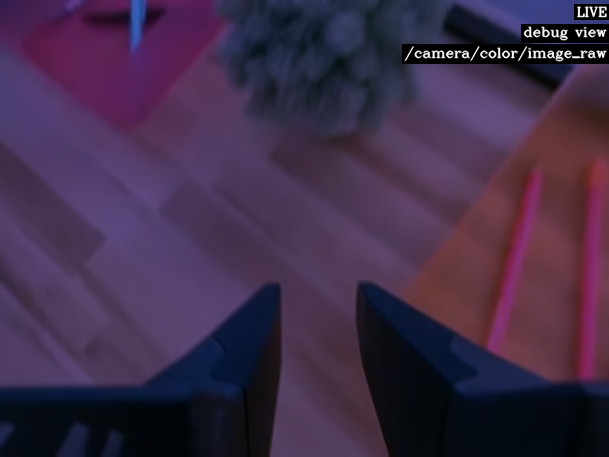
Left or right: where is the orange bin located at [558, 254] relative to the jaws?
Right
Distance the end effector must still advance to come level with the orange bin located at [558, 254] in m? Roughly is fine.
0.18 metres
